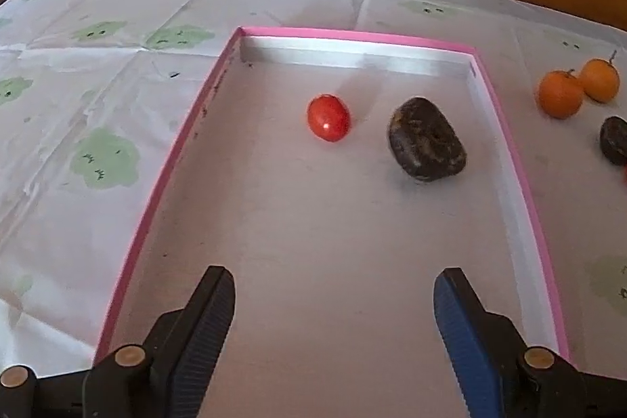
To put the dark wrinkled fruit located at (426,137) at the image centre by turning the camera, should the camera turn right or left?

Right

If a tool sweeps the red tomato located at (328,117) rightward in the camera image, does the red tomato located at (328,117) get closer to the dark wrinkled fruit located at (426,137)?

Yes

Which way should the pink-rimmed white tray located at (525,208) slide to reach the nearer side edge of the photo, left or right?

Right

